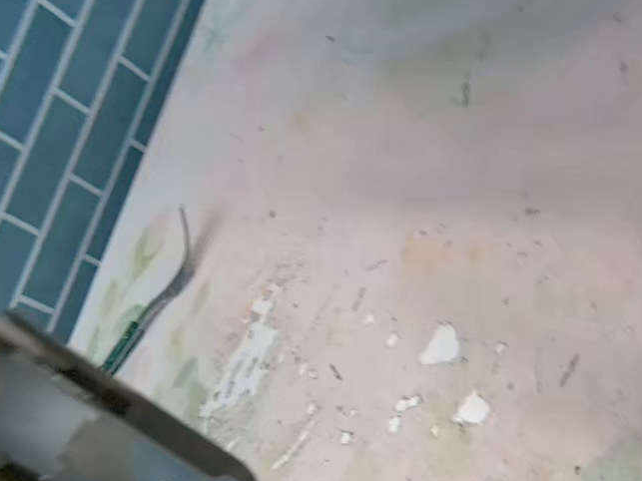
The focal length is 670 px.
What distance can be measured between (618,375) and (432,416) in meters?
0.079

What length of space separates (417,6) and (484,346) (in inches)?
8.87

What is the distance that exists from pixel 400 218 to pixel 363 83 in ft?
0.382

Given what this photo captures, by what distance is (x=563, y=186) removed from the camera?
275 mm

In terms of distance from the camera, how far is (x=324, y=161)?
0.429 m

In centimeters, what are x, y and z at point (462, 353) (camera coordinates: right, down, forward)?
(6.0, 4.5, 27.4)

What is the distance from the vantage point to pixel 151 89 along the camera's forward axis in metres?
0.777

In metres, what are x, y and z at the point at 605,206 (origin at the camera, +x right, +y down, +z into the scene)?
(0.107, -0.010, 0.255)

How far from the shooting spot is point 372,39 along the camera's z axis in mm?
450

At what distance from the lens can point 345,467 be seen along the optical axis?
295 mm

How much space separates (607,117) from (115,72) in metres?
0.592

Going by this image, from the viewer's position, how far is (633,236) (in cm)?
23.9

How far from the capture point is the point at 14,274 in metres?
0.698

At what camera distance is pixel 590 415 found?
217 mm

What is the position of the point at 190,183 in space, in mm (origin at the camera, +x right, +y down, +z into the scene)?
(-105, -37, 586)

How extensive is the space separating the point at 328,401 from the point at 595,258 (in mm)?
142

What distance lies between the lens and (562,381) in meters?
0.232

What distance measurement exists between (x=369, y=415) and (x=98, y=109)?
1.799 feet
